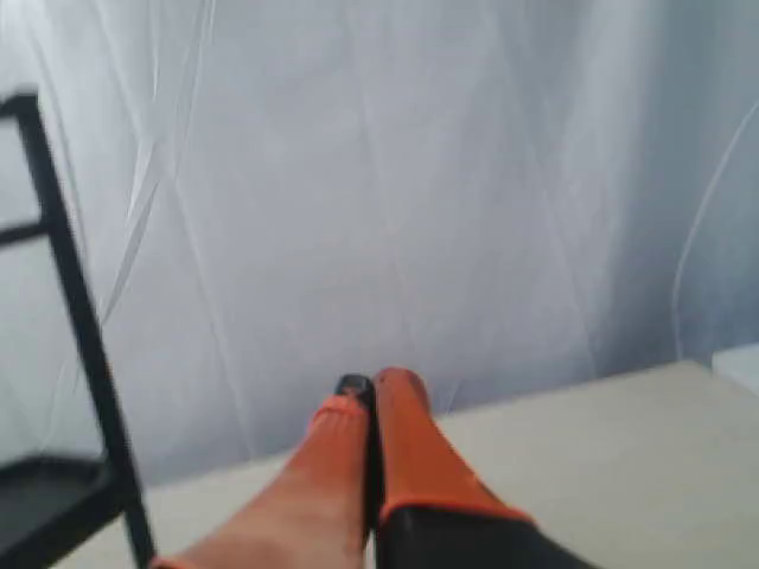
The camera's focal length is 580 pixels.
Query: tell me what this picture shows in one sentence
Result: a closed orange and black gripper reaches over a pale tabletop, with part of a black frame on the left and a wrinkled whitish sheet hanging behind.
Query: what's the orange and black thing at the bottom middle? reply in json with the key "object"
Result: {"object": "robot gripper"}
Query: To grab the rack post at pixel (74, 304), do I steer left or right?
Result: left
